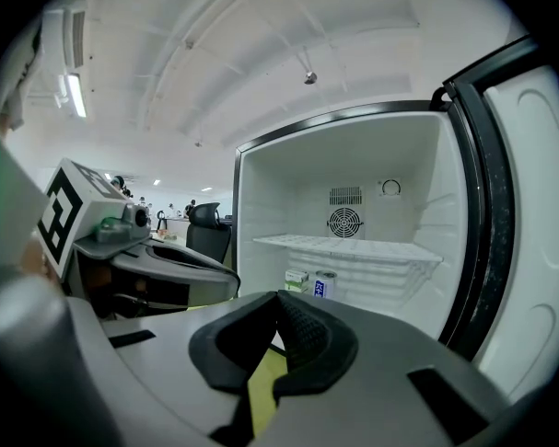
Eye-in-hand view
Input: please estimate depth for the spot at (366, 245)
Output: 26.0 cm
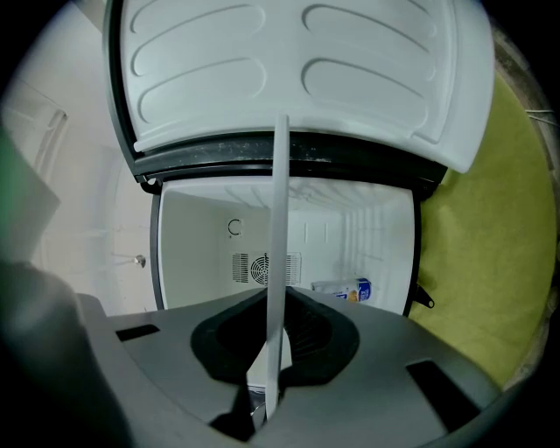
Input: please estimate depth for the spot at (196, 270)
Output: 25.5 cm
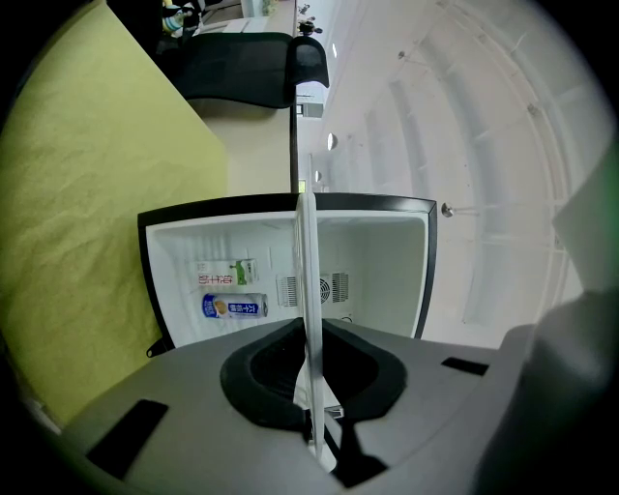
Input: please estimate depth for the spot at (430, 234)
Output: 19.0 cm
